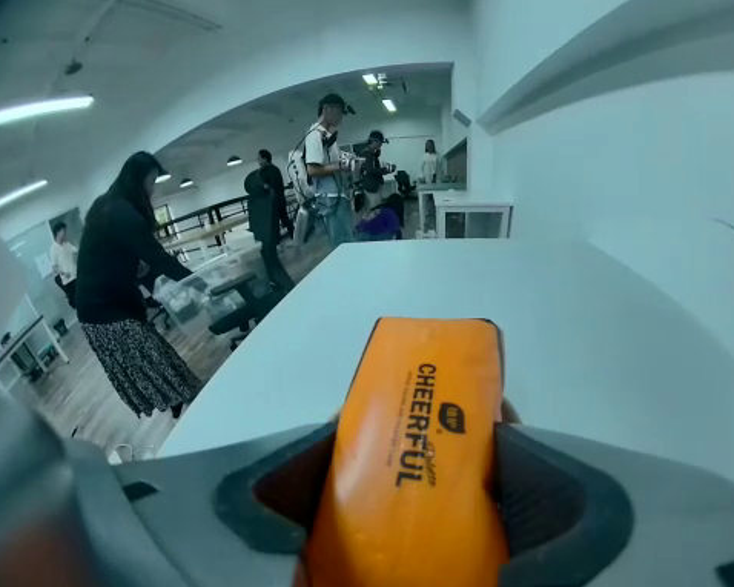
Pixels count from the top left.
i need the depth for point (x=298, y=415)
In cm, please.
Around 27.5 centimetres.
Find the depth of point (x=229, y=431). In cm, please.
Roughly 26.3 centimetres from the viewpoint.
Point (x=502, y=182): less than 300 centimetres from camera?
Yes.
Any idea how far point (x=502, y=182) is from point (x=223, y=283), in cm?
Estimated: 215.7 centimetres.
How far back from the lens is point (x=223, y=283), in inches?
Close to 44.0 inches.
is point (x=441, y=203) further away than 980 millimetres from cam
Yes.
